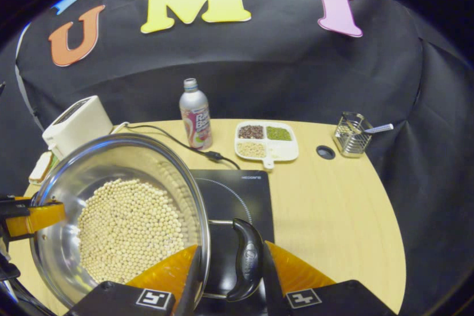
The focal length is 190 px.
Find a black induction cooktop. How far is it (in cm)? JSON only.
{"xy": [235, 193], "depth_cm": 31.2}
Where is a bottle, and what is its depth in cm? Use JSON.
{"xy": [196, 114], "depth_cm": 37.4}
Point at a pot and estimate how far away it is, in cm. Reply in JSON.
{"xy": [89, 170], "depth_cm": 20.8}
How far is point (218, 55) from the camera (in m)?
0.449
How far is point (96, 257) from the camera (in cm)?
17.6
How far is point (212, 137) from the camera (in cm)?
49.7
